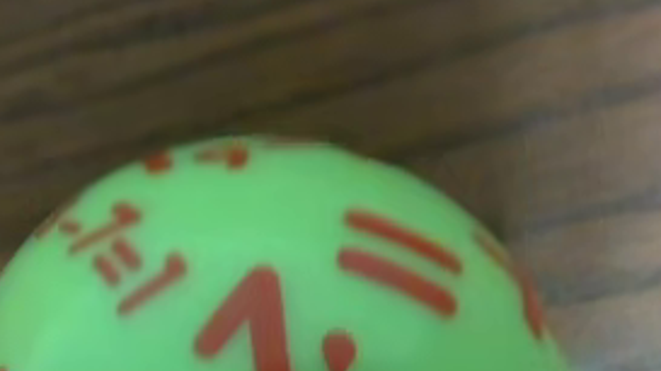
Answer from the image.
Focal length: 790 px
I'd like the distance from the camera to the spot at pixel x=352, y=178. (in centimetres) No need to be exact. Just the number.
Answer:
7
what is the distance from camera to the spot at pixel x=369, y=3 minus the distance to the spot at pixel x=47, y=328
(in centimetres) No need to be exact. Just the number.
Answer:
5
please estimate depth for the spot at pixel x=311, y=6
(in centimetres) No need to be exact. Just the number.
Answer:
11
distance from the spot at pixel x=589, y=347 to the spot at pixel x=47, y=328 in centimetres? No need to be exact. Just the number.
Answer:
9
Is it the spot at pixel x=589, y=347 or the spot at pixel x=105, y=253 that's closer to the camera?
Answer:
spot at pixel x=105, y=253
